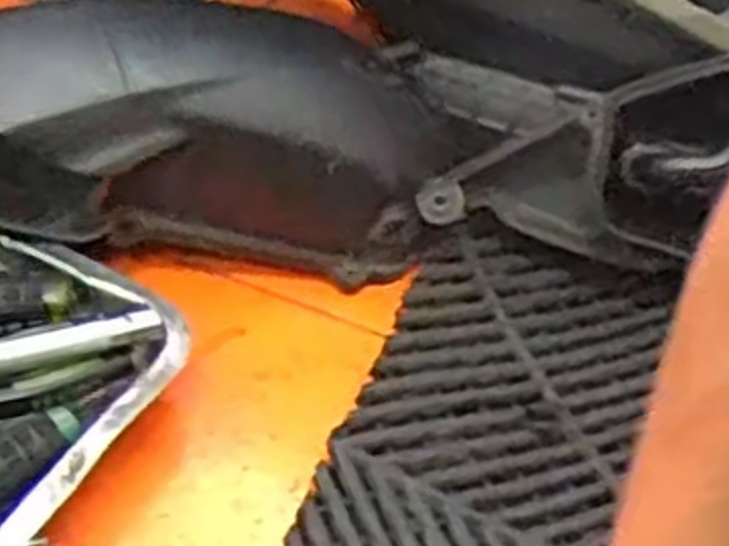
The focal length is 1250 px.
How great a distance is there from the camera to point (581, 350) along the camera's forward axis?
67.6cm

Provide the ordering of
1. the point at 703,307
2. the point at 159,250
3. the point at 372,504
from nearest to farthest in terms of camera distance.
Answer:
1. the point at 703,307
2. the point at 372,504
3. the point at 159,250

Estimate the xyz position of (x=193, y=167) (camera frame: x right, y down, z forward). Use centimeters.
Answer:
(-8.8, -5.4, 63.7)

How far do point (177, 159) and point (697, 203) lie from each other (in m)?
0.270

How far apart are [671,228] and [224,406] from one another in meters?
0.252

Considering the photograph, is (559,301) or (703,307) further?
(559,301)

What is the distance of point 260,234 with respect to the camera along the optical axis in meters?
0.667

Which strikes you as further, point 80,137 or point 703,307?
point 80,137

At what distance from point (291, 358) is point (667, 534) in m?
0.336

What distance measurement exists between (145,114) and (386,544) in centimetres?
24.0

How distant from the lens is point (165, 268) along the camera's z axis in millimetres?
655

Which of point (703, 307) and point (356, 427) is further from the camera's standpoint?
point (356, 427)

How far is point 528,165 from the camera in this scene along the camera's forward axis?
67.3 cm

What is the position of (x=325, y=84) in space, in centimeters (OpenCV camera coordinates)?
(-2.1, -10.3, 67.7)

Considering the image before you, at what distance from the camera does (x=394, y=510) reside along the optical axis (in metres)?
0.577

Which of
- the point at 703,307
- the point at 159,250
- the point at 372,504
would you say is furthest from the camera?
the point at 159,250

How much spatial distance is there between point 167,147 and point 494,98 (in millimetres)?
193

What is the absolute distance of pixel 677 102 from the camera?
0.650m

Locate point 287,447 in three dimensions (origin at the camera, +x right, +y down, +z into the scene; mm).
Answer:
(-37, 84, 601)

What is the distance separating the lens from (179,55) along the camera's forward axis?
66.2cm

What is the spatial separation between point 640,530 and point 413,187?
0.363 meters

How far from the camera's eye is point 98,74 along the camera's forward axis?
0.659 m

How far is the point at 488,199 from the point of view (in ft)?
2.232
